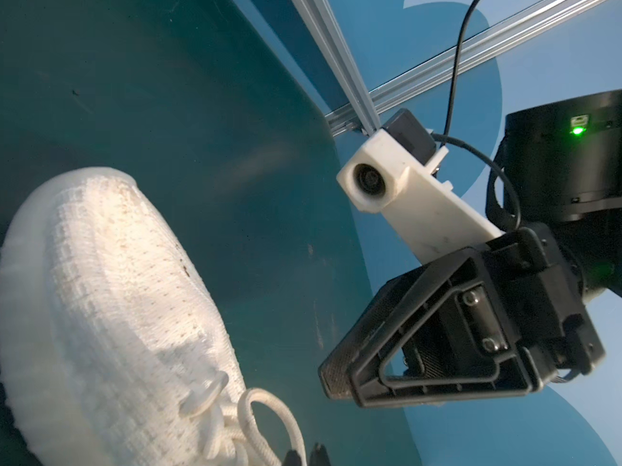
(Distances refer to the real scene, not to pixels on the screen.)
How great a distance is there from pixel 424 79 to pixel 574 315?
62.6cm

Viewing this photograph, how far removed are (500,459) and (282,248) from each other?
61.7 cm

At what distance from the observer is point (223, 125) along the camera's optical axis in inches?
11.02

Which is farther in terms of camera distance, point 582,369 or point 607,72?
point 607,72

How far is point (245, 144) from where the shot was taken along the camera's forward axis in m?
0.307

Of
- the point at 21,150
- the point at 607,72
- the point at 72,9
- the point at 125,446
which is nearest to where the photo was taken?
the point at 125,446

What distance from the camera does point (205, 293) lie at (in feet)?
0.496

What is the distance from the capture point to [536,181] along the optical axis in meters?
0.197

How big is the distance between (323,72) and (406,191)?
0.443 meters

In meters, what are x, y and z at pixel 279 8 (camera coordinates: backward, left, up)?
(-0.416, 0.039, 0.247)

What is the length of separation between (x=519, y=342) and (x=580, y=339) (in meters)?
0.021

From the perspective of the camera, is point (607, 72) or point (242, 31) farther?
point (607, 72)

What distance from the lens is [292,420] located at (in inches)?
5.08

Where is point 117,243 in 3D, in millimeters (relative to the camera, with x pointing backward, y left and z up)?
(-116, 71, -4)

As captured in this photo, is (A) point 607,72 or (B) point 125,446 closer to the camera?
(B) point 125,446

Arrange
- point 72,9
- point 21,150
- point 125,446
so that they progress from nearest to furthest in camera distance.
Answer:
1. point 125,446
2. point 21,150
3. point 72,9

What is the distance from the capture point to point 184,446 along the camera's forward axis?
0.101 m

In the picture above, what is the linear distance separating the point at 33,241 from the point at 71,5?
13.6 centimetres

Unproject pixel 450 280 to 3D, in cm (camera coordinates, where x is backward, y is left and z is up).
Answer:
(-15.1, -6.6, -2.2)

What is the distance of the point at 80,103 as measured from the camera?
0.522ft

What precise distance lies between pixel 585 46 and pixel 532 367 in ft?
2.279

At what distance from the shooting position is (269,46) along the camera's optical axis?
0.471 meters

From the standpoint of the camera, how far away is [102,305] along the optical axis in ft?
0.332
